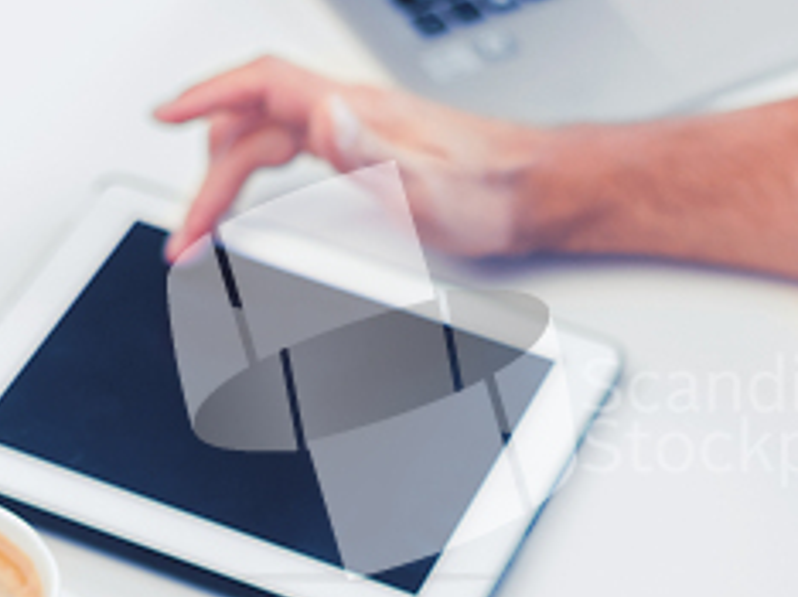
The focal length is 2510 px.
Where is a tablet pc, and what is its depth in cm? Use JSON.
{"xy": [298, 475], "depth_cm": 100.3}
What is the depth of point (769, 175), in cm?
112.3
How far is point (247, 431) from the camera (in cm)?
101.0
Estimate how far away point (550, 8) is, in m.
1.191
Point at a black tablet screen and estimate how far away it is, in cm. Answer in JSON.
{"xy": [155, 434], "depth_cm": 100.2}
